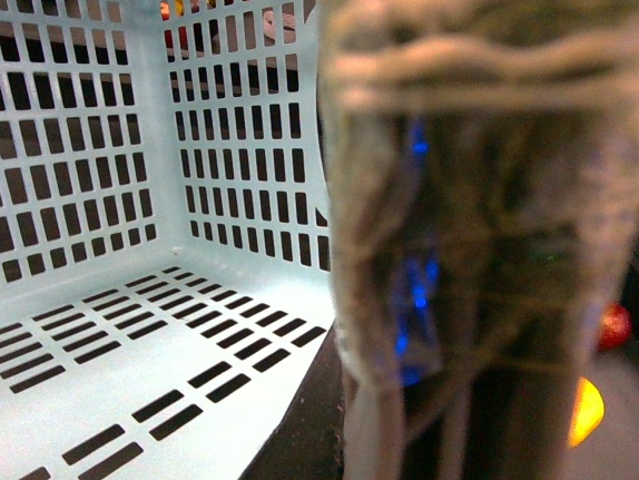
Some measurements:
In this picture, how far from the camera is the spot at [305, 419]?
70 millimetres
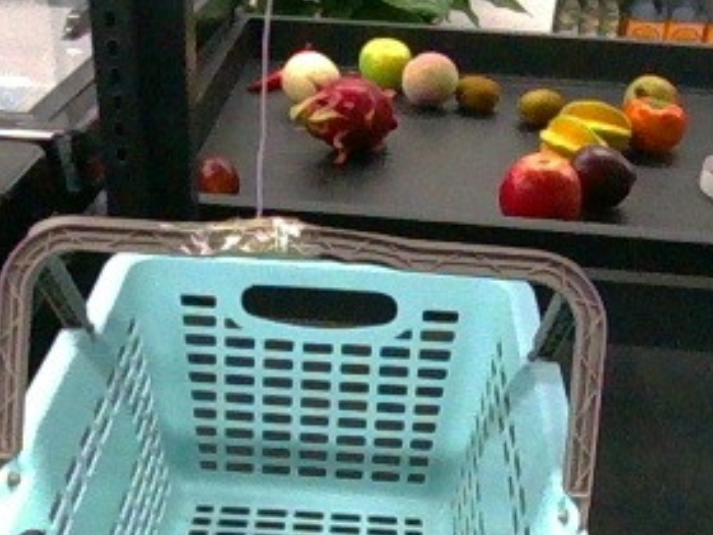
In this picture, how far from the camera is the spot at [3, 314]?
480 millimetres
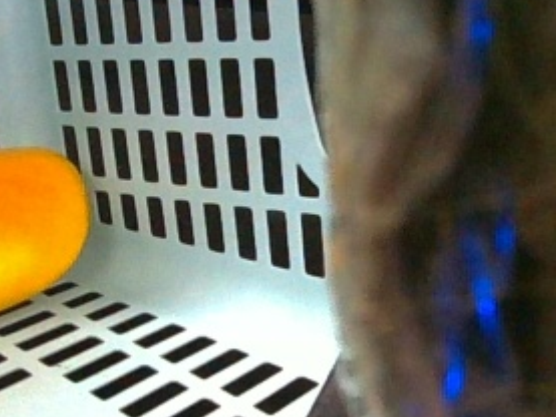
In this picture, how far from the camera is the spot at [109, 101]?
340 millimetres
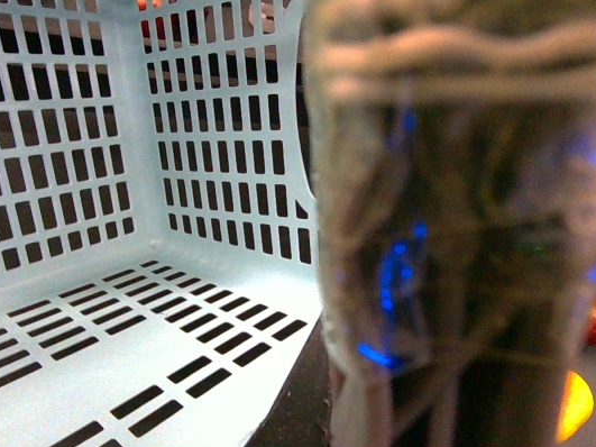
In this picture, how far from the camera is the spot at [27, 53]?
289 millimetres
